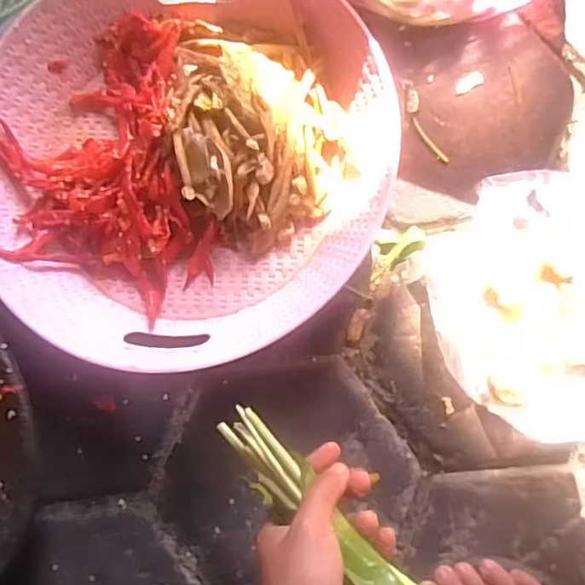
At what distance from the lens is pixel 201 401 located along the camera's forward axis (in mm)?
506

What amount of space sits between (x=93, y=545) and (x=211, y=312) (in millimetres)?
212

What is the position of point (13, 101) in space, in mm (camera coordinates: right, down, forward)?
(-233, -160, 511)

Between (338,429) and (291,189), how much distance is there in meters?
0.20

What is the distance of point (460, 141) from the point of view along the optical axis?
49.5 centimetres

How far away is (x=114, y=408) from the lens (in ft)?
1.66

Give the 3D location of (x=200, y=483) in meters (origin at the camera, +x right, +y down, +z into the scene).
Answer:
(-0.076, 0.158, 0.497)

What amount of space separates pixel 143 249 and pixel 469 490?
1.081 ft

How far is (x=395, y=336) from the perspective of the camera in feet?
1.62

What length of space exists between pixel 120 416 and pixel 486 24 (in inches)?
17.63

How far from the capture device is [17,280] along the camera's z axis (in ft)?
1.58

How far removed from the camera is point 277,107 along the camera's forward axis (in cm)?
47.9

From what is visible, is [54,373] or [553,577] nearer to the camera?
[553,577]

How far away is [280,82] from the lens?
485mm

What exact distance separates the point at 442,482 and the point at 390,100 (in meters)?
0.30

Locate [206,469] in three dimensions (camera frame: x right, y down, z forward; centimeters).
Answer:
(-7.0, 14.6, 49.5)

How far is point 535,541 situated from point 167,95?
1.520 ft

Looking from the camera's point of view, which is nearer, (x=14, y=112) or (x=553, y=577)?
(x=553, y=577)

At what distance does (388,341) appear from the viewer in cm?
49.6

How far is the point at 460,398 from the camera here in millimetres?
478

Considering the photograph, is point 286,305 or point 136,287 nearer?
point 286,305
